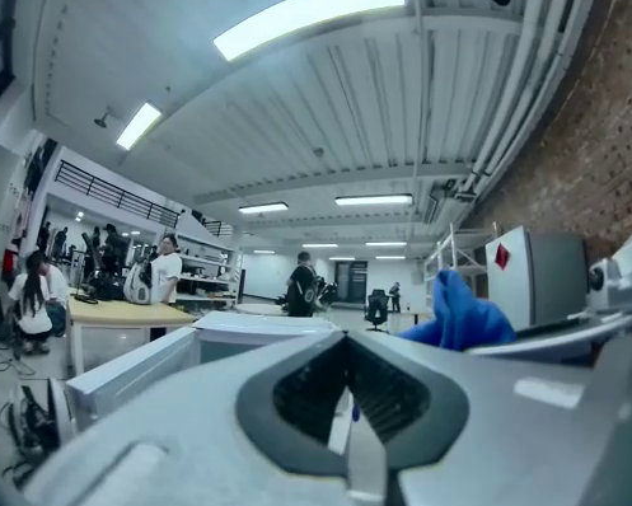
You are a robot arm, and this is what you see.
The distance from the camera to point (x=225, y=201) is 3.6 m.
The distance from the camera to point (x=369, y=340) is 0.1 m.
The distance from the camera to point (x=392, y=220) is 3.6 m.
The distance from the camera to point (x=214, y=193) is 3.7 m.
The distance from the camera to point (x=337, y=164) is 2.5 m.
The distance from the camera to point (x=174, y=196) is 3.4 m.
